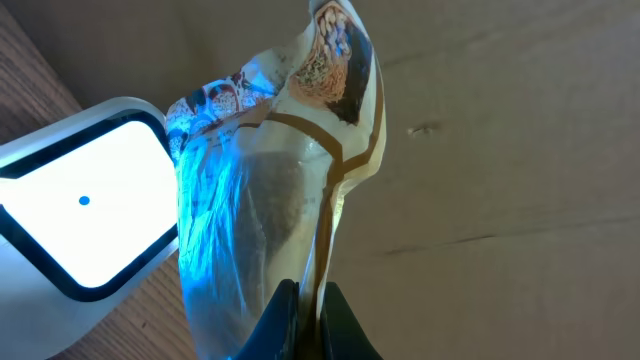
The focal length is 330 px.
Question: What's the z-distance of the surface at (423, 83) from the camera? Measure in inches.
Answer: It's roughly 7.9 in from the lens.

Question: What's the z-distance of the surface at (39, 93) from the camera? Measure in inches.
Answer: It's roughly 8.4 in from the lens.

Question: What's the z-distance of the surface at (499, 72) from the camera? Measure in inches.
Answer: It's roughly 7.4 in from the lens.

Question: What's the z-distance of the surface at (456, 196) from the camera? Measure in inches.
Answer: It's roughly 9.2 in from the lens.

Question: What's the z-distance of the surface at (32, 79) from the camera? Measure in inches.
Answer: It's roughly 8.3 in from the lens.

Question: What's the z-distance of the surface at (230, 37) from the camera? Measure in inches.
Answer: It's roughly 8.3 in from the lens.

